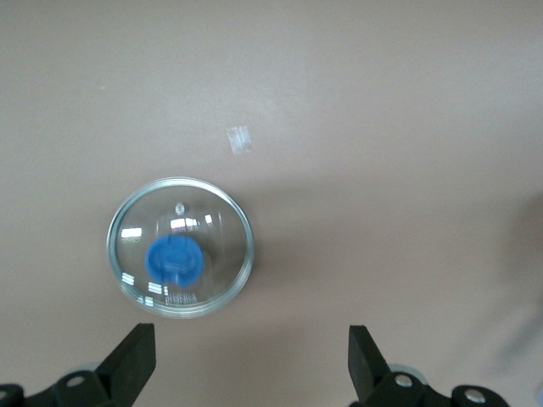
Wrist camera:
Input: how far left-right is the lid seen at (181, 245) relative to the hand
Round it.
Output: Left by 9 centimeters.
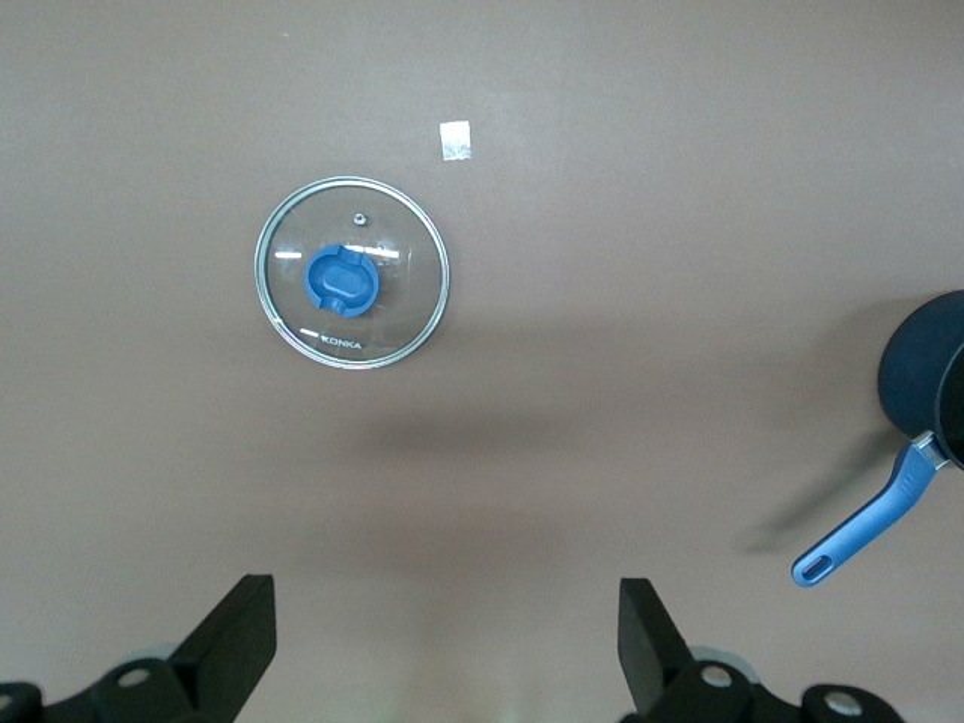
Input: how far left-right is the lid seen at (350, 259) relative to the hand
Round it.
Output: Left by 10 centimeters.
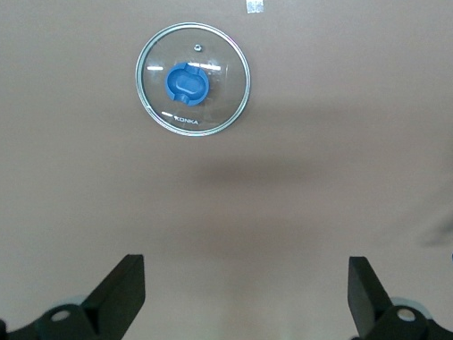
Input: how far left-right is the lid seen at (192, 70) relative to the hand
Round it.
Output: Left by 10 centimeters.
